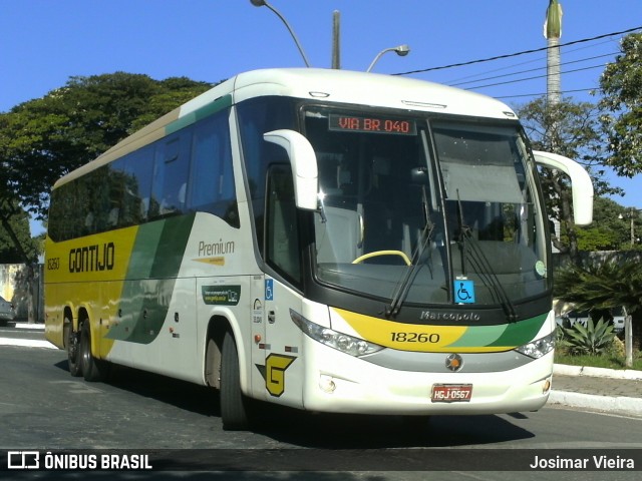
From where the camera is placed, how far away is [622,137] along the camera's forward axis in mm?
17750

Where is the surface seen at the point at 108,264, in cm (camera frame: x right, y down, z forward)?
(-315, 35, 1335)

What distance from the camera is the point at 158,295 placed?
11188 millimetres

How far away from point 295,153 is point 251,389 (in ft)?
8.02

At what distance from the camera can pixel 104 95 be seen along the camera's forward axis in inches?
1396

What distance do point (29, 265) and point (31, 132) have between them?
7.77 metres

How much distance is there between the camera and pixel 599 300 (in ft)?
53.3

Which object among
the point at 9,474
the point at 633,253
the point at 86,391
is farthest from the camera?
the point at 633,253

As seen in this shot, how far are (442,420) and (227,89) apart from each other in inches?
177

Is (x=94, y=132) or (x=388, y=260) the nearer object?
(x=388, y=260)

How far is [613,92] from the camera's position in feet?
59.8

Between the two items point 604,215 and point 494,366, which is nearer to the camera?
point 494,366

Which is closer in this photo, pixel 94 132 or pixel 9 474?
pixel 9 474

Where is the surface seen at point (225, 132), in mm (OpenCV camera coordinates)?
(-1011, -1138, 9484)

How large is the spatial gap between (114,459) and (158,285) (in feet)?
12.6

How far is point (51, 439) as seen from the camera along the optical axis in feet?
27.7

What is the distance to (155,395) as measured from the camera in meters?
12.6

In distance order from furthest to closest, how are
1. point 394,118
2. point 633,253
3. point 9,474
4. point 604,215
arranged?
1. point 604,215
2. point 633,253
3. point 394,118
4. point 9,474

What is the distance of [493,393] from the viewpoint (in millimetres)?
7824

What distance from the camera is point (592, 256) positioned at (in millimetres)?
20719

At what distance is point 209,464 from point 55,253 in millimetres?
10448

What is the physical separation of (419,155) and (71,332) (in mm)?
9219

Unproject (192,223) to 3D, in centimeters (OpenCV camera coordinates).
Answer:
(-146, -19, 1020)
